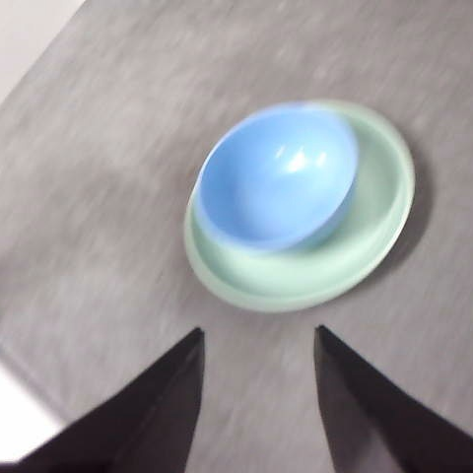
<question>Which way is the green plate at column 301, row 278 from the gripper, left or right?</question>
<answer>The answer is right.</answer>
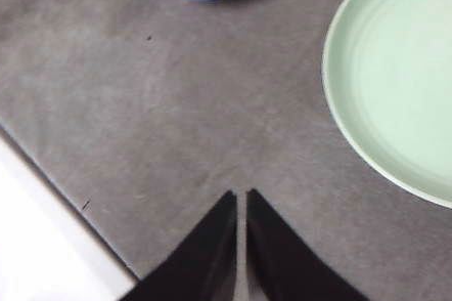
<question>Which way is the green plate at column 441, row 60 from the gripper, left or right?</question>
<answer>The answer is right.</answer>
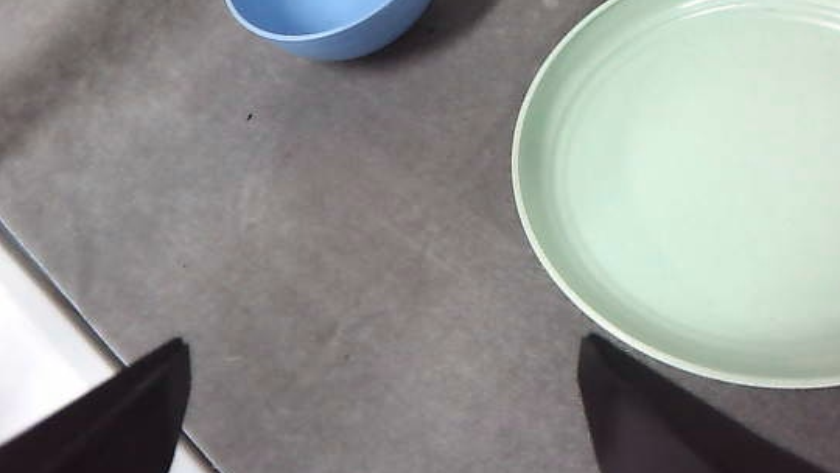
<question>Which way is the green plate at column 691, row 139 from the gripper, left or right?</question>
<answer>The answer is right.</answer>
